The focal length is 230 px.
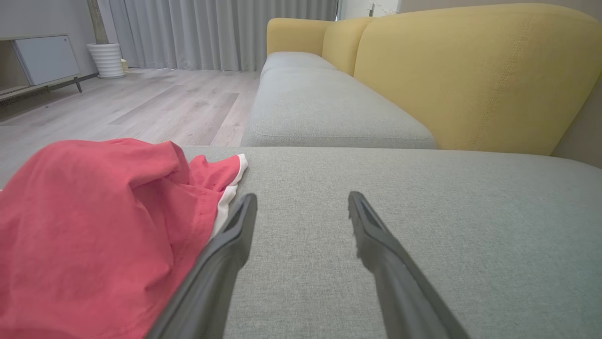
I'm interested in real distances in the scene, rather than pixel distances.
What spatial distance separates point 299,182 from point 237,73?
339.8cm

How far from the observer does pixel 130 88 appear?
224.6cm

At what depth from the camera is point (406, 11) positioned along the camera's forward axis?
148.9 cm

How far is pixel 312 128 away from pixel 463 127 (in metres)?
0.421

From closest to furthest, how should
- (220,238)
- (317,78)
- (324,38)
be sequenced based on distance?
(220,238) → (317,78) → (324,38)

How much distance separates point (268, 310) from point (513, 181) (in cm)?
42.3

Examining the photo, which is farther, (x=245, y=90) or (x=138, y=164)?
(x=245, y=90)

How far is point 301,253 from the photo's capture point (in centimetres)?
22.5

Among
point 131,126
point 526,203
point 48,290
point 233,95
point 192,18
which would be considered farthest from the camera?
point 192,18

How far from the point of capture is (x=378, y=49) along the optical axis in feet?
3.763

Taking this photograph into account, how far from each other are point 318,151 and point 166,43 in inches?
149.90

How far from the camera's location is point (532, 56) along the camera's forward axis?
48.6cm

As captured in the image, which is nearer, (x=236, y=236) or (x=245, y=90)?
(x=236, y=236)

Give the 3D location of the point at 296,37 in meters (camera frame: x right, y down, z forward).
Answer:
(-0.050, -1.549, 2.485)

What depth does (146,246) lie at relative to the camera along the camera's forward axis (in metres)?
0.165

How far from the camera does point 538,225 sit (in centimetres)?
26.9

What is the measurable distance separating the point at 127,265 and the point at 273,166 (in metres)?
0.231

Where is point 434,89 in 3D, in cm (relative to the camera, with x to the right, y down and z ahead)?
(42.9, -29.0, 72.8)

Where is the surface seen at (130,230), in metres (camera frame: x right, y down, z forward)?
(-0.122, 0.037, 0.161)

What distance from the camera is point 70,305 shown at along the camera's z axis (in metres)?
0.156

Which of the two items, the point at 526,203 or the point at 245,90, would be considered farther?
the point at 245,90

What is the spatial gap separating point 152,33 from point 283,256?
4058 mm

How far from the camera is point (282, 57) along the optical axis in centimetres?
204.1
